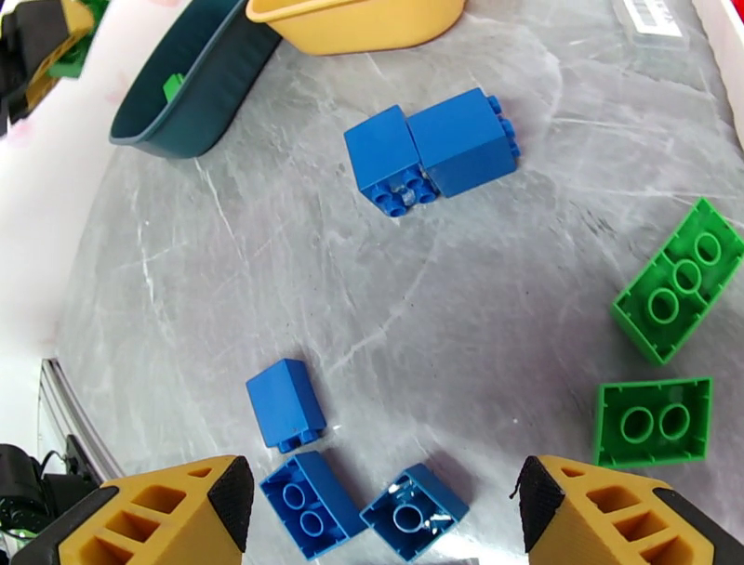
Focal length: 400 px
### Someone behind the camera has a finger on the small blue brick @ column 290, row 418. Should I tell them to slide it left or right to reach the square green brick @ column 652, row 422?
Right

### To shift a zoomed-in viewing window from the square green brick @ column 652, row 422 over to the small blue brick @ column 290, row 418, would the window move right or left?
Left

